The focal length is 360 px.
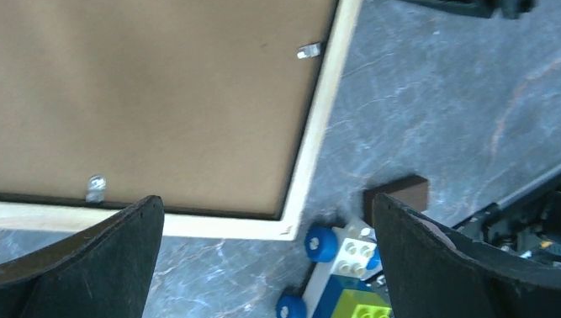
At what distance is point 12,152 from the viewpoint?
7.48 inches

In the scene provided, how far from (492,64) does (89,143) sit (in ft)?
1.08

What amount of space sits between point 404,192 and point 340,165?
0.06 metres

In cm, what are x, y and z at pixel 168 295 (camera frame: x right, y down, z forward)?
(-8.2, 10.0, 26.5)

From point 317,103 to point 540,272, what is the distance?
18.3 cm

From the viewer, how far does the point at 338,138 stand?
0.28 meters

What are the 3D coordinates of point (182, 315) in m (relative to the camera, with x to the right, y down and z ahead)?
(-0.075, 0.120, 0.275)

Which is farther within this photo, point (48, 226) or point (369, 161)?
point (369, 161)

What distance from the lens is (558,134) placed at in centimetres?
39.6

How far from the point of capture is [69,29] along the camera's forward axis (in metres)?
0.18

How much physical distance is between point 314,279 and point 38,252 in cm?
24.1

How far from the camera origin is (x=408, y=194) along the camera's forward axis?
31.3 cm

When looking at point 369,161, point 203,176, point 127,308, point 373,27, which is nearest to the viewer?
point 127,308

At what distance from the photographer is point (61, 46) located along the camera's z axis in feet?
0.60

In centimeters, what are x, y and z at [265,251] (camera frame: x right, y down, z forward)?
(-1.2, 7.3, 28.8)

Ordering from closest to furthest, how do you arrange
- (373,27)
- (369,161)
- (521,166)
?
(373,27), (369,161), (521,166)

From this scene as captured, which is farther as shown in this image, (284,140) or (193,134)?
(284,140)

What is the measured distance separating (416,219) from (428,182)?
22.7 cm

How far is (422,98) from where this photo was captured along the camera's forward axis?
0.30m

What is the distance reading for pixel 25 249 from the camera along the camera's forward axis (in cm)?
21.6

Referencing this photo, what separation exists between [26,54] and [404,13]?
0.812ft

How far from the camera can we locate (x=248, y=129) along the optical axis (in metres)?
0.24

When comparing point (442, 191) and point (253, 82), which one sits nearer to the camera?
point (253, 82)
